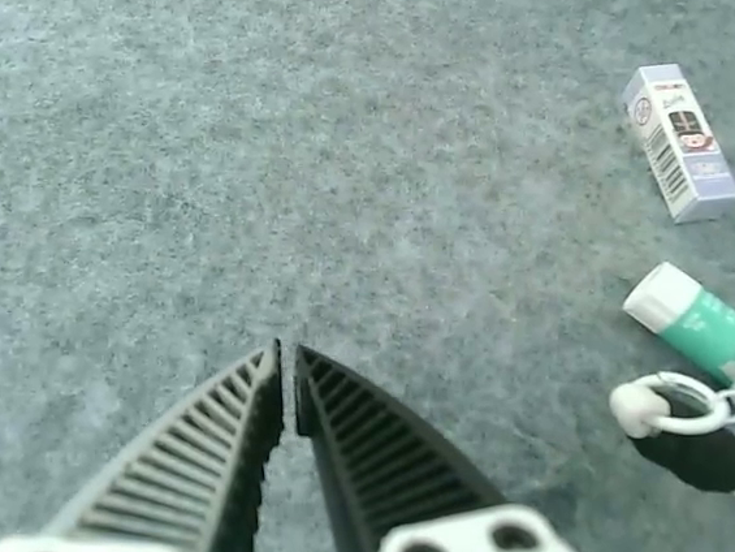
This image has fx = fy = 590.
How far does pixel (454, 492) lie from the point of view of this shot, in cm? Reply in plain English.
In camera coordinates, pixel (454, 492) has a depth of 8.8cm.
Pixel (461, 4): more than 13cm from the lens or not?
yes
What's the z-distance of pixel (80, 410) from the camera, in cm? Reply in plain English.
From where the picture was taken, pixel (80, 410) is about 17.9cm away.
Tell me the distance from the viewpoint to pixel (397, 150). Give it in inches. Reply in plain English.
The z-distance from the camera to pixel (397, 150) is 9.0in.
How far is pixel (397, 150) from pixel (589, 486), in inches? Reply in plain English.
A straight line from pixel (397, 150) to pixel (589, 486) would be 5.3in long.
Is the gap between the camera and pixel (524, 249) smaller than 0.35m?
yes
